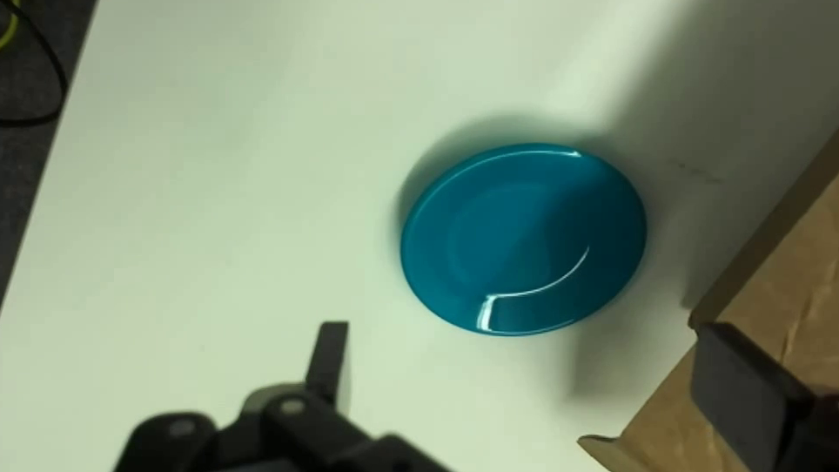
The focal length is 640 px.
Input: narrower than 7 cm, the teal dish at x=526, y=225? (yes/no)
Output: No
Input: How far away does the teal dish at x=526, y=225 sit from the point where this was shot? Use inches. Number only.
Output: 10.5
